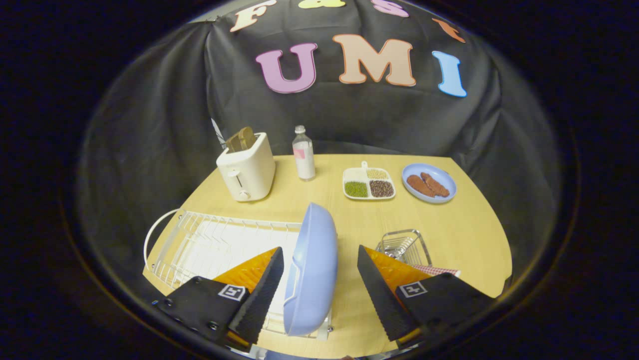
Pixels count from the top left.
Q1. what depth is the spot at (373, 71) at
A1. 50.2 cm

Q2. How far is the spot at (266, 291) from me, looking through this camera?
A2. 8.0 cm

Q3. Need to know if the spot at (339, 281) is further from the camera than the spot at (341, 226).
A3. no

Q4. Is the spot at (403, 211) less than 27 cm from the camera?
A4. no

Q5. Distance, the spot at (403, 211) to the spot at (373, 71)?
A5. 64.3 cm

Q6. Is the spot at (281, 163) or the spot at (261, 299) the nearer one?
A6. the spot at (261, 299)

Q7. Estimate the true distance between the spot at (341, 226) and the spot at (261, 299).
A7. 32.8 cm

